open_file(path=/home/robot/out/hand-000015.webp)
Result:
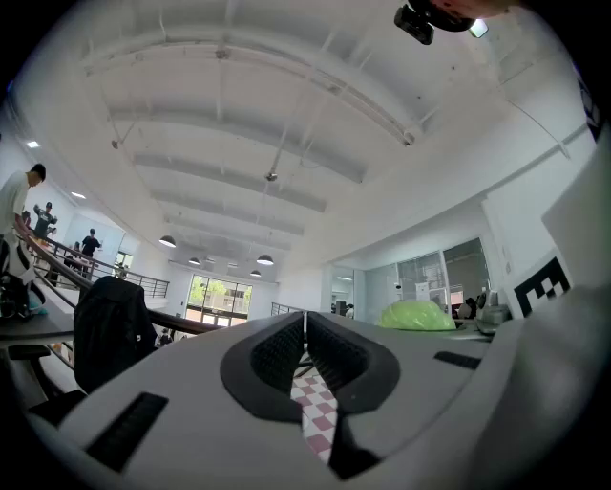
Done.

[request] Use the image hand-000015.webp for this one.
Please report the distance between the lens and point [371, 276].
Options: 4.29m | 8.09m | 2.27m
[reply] 4.29m
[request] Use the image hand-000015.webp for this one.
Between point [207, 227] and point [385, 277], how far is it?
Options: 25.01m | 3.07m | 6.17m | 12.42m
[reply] 6.17m
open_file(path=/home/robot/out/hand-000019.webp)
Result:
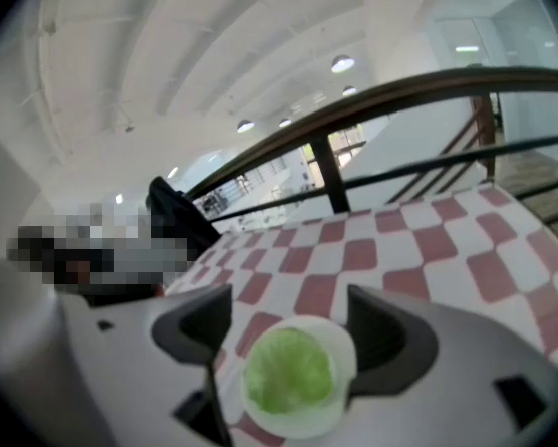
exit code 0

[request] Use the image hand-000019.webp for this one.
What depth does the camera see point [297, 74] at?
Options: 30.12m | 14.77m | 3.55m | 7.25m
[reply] 3.55m
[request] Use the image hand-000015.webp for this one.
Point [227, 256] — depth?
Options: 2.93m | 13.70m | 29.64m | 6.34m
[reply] 6.34m
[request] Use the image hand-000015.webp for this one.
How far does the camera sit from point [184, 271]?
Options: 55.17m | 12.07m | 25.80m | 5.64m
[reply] 5.64m
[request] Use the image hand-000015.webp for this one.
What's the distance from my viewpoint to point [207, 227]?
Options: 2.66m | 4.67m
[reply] 4.67m
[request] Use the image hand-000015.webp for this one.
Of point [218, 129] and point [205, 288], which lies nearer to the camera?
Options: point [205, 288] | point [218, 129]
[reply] point [218, 129]
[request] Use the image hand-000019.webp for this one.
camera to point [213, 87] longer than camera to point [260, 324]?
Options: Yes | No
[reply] Yes
